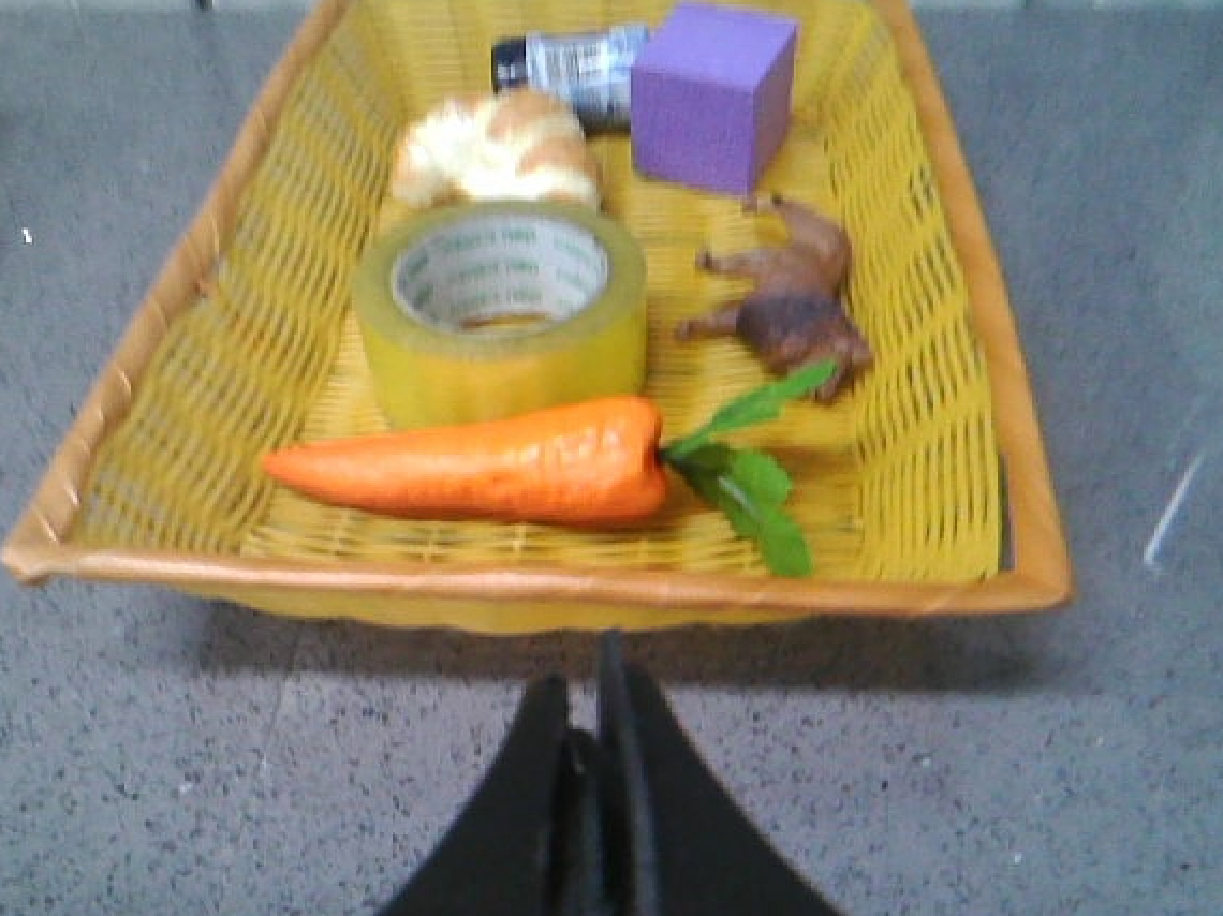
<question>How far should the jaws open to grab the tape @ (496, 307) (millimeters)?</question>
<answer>Approx. 103 mm</answer>
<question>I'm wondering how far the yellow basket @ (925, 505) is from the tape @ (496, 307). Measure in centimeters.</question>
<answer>Approx. 19.7 cm</answer>
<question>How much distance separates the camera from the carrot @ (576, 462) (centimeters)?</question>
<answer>Approx. 34.0 cm</answer>
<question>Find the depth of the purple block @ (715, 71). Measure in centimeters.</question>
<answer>Approx. 46.2 cm</answer>
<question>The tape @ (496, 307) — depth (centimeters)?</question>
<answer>Approx. 44.5 cm</answer>
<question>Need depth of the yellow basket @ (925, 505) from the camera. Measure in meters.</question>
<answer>Approx. 0.336 m</answer>
